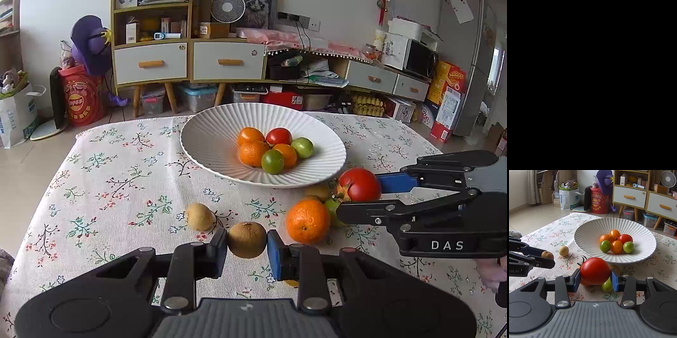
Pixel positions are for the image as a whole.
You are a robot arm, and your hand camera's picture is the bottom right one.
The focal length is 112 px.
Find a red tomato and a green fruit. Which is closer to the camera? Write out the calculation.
Red tomato: pixel (595, 270), depth ≈ 12.1 cm
Green fruit: pixel (607, 285), depth ≈ 18.0 cm
Comparison: 12.1 < 18.0
Closer: red tomato
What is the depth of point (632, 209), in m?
1.177
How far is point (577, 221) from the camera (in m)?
0.442
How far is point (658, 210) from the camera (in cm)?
95.2
